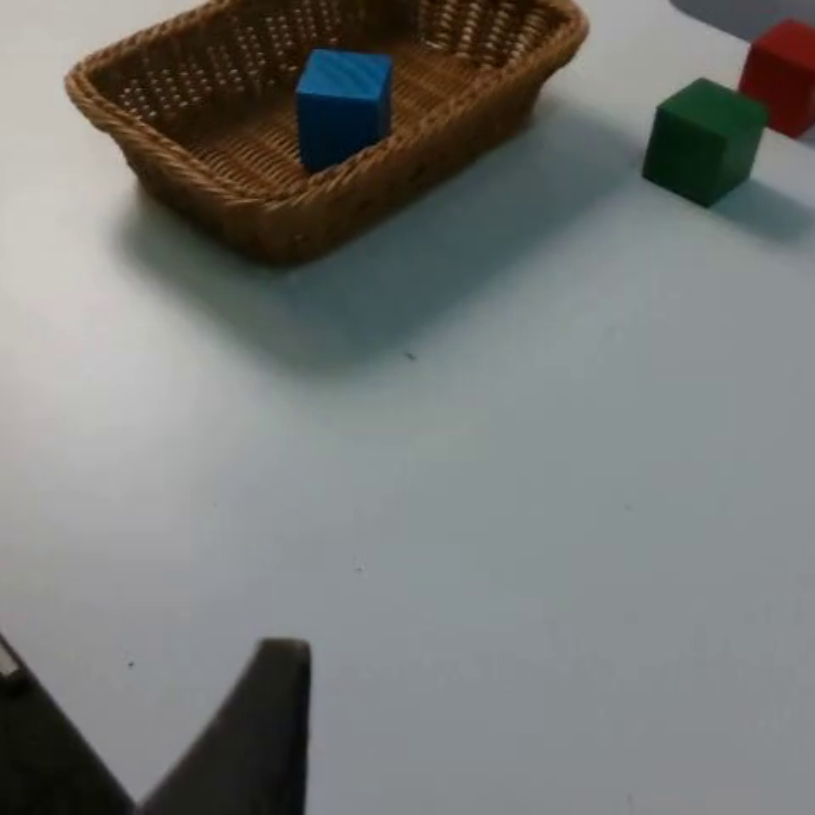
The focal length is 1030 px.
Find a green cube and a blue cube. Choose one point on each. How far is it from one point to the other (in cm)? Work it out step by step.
Green cube: at (710, 128), depth ≈ 61.3 cm
Blue cube: at (343, 92), depth ≈ 60.5 cm
Difference in the image plane ≈ 21.6 cm
Depth difference = 61.3 - 60.5 = 0.8 cm
Straight-line distance = √(difference in the image plane² + depth difference²) = √(21.6² + 0.8²) = 21.6 cm
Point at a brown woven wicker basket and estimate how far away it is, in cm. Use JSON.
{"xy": [192, 94], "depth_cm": 67.4}
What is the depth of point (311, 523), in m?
0.48
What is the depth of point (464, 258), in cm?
60.8
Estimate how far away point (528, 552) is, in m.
0.47
